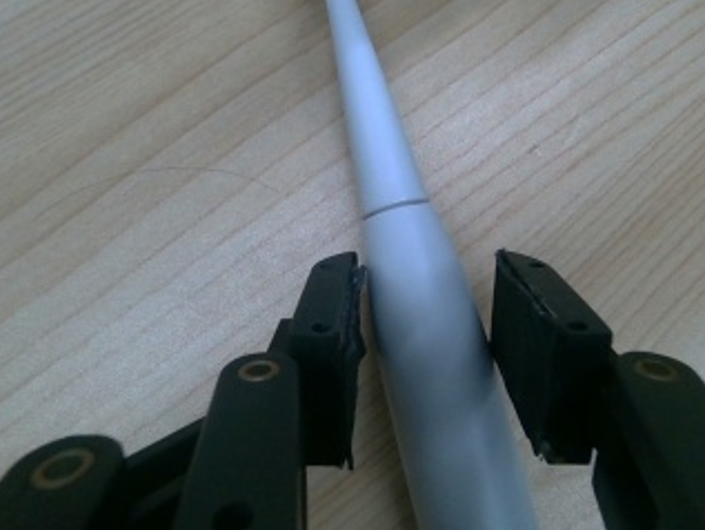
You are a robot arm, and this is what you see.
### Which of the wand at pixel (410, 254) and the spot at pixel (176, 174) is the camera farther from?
the spot at pixel (176, 174)

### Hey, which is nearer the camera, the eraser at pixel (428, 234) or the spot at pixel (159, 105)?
no eraser in view

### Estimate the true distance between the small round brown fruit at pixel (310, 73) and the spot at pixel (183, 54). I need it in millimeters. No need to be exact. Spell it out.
not found

